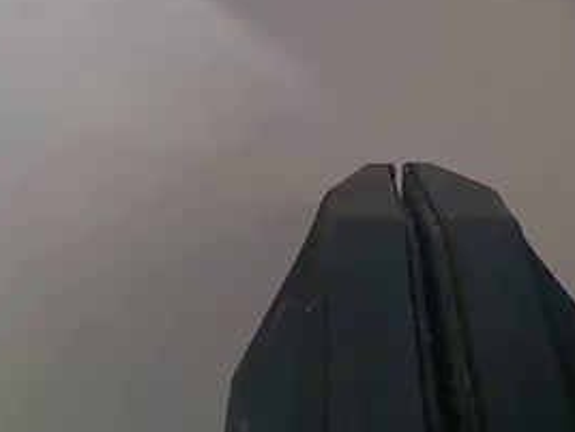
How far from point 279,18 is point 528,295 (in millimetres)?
82

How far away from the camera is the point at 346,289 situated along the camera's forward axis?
70 mm

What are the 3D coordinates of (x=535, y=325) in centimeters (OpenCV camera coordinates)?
(1.9, 0.8, 6.7)

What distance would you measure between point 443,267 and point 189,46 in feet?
0.23

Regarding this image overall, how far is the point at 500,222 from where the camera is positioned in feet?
0.25

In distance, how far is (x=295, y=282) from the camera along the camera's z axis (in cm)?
7.4

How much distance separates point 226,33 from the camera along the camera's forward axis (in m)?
0.13

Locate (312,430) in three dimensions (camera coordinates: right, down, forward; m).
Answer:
(0.002, 0.015, 0.062)

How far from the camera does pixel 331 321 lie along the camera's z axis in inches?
2.68

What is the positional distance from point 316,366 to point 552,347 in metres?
0.02

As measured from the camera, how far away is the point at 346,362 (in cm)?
6.5

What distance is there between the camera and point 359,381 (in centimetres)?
6.4

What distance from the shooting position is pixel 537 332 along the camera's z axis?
0.07 m

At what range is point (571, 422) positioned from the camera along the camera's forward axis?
62 millimetres

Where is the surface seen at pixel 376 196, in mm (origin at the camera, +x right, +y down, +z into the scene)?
(9, -2, 82)
